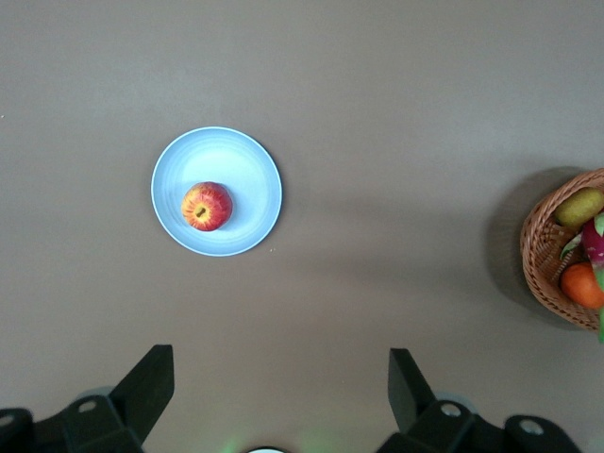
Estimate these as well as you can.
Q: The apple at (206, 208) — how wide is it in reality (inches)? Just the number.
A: 2.8
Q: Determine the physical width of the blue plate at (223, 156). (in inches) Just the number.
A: 7.9
